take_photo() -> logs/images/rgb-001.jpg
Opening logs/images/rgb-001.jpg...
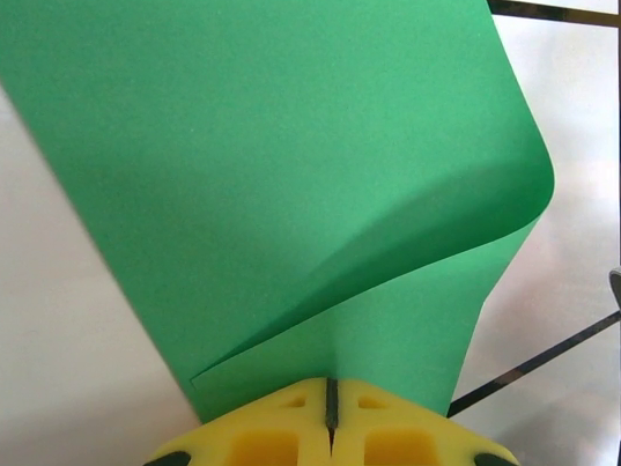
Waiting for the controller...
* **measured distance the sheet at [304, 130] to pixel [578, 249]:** 0.105 metres
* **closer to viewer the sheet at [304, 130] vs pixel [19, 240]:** pixel [19, 240]
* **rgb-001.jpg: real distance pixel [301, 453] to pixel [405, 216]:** 0.056 metres
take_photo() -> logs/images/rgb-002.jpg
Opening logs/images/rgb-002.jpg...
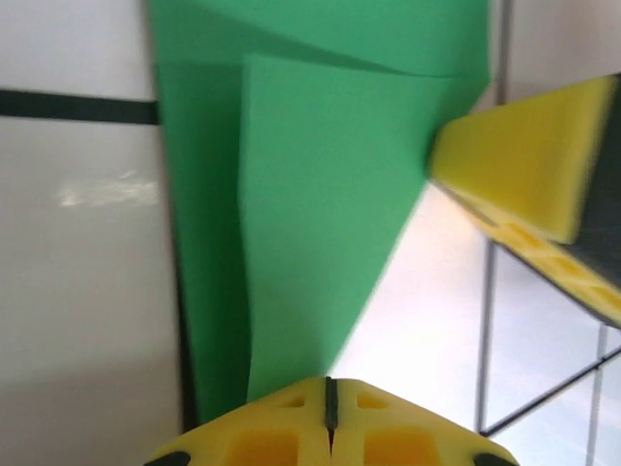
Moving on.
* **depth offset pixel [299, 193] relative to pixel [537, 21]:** -0.049 metres
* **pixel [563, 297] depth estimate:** 0.179 metres
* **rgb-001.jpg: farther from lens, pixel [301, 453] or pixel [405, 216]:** pixel [405, 216]
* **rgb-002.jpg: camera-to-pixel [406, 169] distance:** 0.114 metres
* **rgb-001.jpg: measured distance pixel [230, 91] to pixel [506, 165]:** 0.076 metres
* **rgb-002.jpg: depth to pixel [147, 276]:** 0.081 metres
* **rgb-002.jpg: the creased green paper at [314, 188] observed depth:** 0.098 metres
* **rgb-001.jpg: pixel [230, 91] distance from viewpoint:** 0.080 metres
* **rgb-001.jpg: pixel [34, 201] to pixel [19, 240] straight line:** 0.006 metres
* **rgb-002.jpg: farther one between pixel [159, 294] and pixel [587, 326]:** pixel [587, 326]
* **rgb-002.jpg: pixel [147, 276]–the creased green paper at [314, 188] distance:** 0.038 metres
